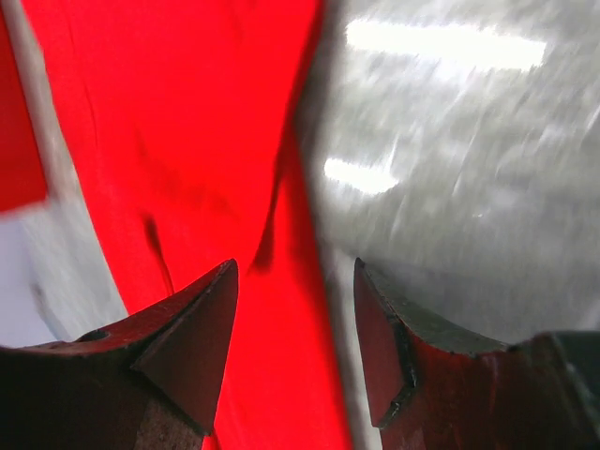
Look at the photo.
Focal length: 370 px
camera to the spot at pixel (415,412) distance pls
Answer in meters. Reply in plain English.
Along the camera's viewing axis, the spot at pixel (415,412) is 0.064m out.
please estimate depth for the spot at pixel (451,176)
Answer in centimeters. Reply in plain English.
In camera coordinates, the spot at pixel (451,176) has a depth of 11.6cm.
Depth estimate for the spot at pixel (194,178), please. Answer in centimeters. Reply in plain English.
From the lens, the spot at pixel (194,178) is about 19.7cm away.
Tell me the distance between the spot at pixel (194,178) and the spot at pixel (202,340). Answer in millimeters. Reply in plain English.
The segment joining the spot at pixel (194,178) and the spot at pixel (202,340) has a length of 117mm.
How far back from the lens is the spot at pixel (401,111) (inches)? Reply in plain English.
From the viewpoint of this photo, the spot at pixel (401,111) is 4.7in away.
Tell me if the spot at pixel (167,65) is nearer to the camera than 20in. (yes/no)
Yes
